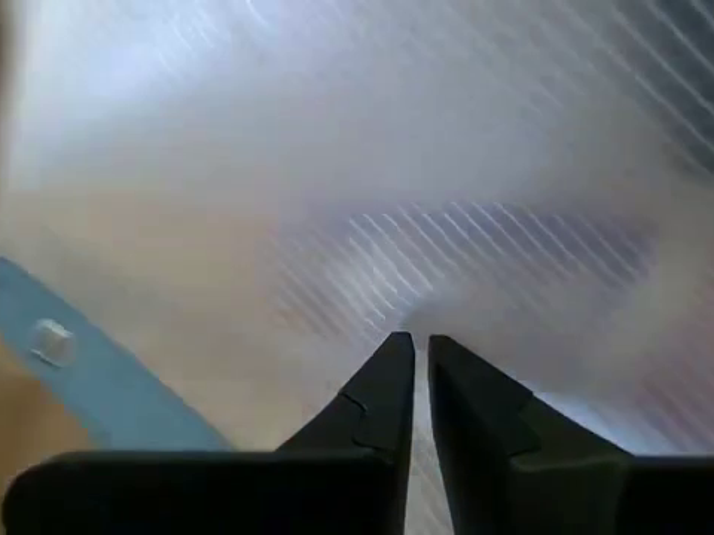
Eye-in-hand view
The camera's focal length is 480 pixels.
Q1. How much distance lies between the point at (528, 399) and the point at (87, 342), point to point? Answer in centimetres. Number only.
A1. 16.6

Q2. The point at (208, 260) is how far from the camera? Answer in centimetres. Number only.
A2. 15.9

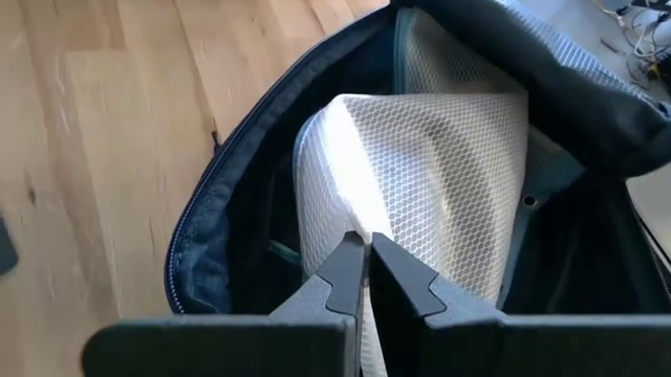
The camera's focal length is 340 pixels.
Q3. How much distance lies between the point at (571, 30) and the point at (636, 44), point to point? Answer in centimetres. Number only.
A3. 66.6

Q4. The point at (641, 17) is how far from the camera? Answer in centimetres. Number only.
A4. 259.3

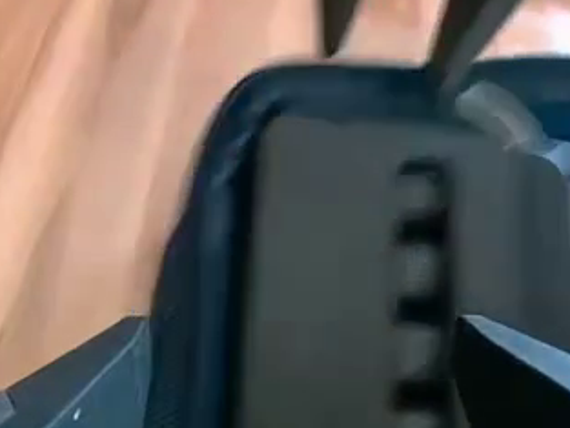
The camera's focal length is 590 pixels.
Q5. How much distance lies between the point at (441, 112) and the point at (436, 299), point to point? Answer in centimetres. Number only.
A5. 6.2

Q6. The point at (436, 299) is how far from the camera? Answer in centimetres. Number only.
A6. 15.4

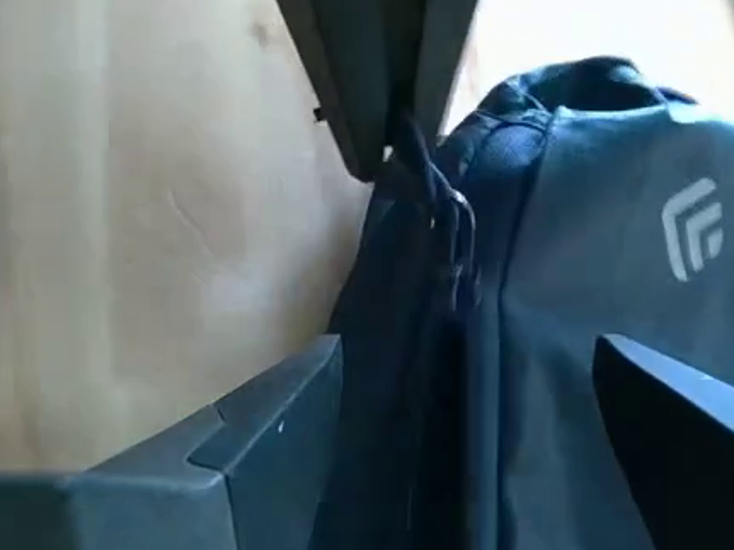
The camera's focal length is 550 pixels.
Q7. How much distance lies between the point at (600, 399) and the point at (474, 82), point to point? Answer in centimetres. Number only.
A7. 21.2

Q8. The point at (714, 46) is how far from the camera? Answer in centimetres. Number only.
A8. 42.3

